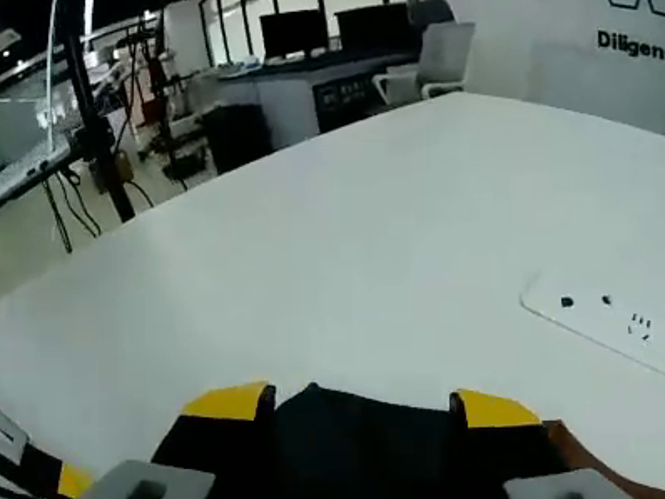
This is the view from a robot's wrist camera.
If you stretched a string from the point at 358,199 straight to the point at 209,241, how long would it be?
15.4 centimetres
Does the point at 614,311 sit beyond the 30 centimetres mark from the camera?
no
Length of the straight line joining the point at 373,187 and the point at 552,5?
188.2 centimetres
